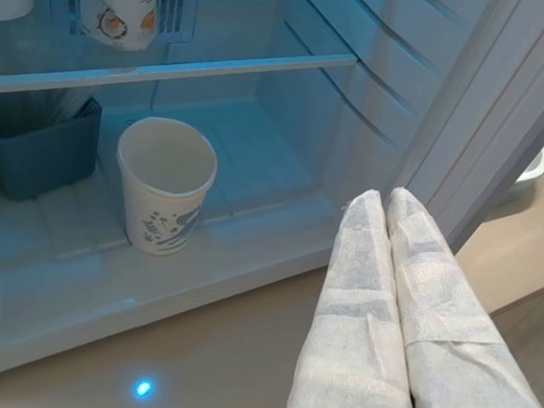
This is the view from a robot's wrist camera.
- Using depth, how far is the cup located at [165, 186] from the dark blue container located at [29, 152], in centimeters? A rough figure will do. Tell me briefly.
- 11 centimeters or so.
- Tell me the distance from the camera to the cup located at [165, 186]. (in centimeters) A rough figure will do. Tell me briefly.
- About 41 centimeters from the camera.
- What's the as-the-crow-flies distance from point [302, 8] to point [152, 283], in centimeters? A rough figure will do. Tell me briefly.
- Looks like 28 centimeters.
- does the dark blue container located at [29, 152] sit further than 56 centimeters away from the lens
True or false?
- False
- From the camera, how far is point [438, 0], in centimeters? A rough figure will do. Answer in a sentence.
- Point [438, 0] sits about 34 centimeters away.
